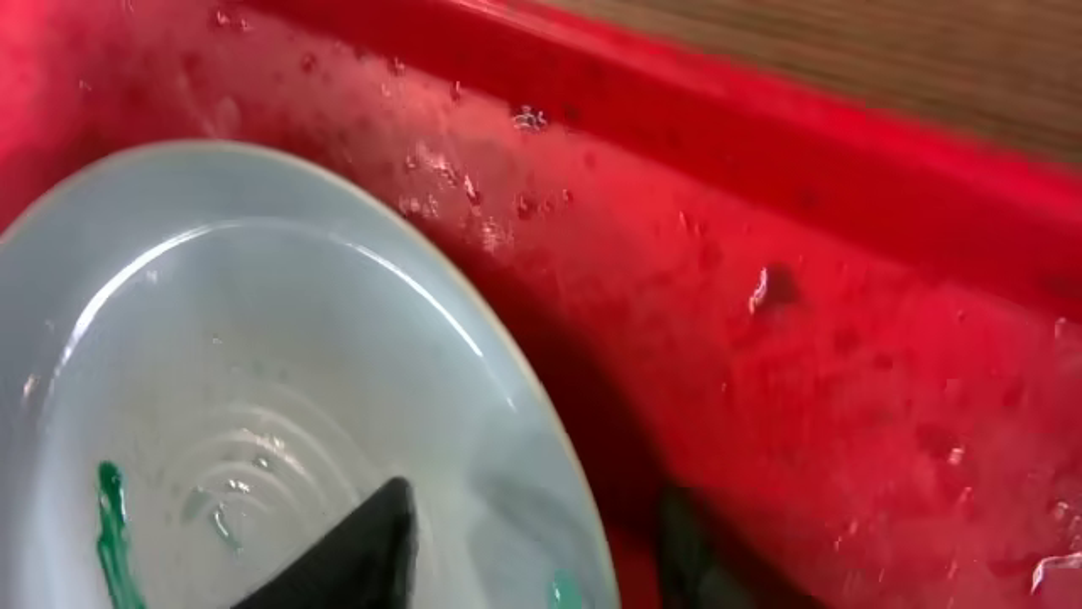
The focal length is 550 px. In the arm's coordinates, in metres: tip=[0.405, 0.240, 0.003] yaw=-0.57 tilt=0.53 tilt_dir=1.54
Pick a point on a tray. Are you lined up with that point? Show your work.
Tray: pixel (775, 271)
Going straight down, the gripper lands at: (542, 496)
Offset right in the image ≈ 0.040 m
Offset up in the image ≈ 0.040 m
Image right, in the arm's axes = (cos(yaw), sin(yaw)) = (cos(-0.57), sin(-0.57)) = (0.842, -0.540)
Image up, in the arm's axes = (-sin(yaw), cos(yaw)) = (0.540, 0.842)
Move = offset right · image right + offset up · image up = 0.040 · (0.842, -0.540) + 0.040 · (0.540, 0.842) = (0.055, 0.012) m
Target = tip + move = (0.405, 0.240) + (0.055, 0.012) = (0.460, 0.252) m
Distance to move = √(0.055² + 0.012²) = 0.056 m
Lined up (within 0.02 m)? 0.056 ≥ 0.02, so no
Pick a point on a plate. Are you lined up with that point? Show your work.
Plate: pixel (257, 352)
Going straight down, the gripper lands at: (542, 496)
Offset right in the image ≈ -0.069 m
Offset up in the image ≈ 0.024 m
Image right, in the arm's axes = (cos(yaw), sin(yaw)) = (cos(-0.57), sin(-0.57)) = (0.842, -0.540)
Image up, in the arm's axes = (-sin(yaw), cos(yaw)) = (0.540, 0.842)
Move = offset right · image right + offset up · image up = -0.069 · (0.842, -0.540) + 0.024 · (0.540, 0.842) = (-0.045, 0.057) m
Target = tip + move = (0.405, 0.240) + (-0.045, 0.057) = (0.360, 0.297) m
Distance to move = √((-0.045)² + 0.057²) = 0.073 m
Lined up (within 0.02 m)? 0.073 ≥ 0.02, so no
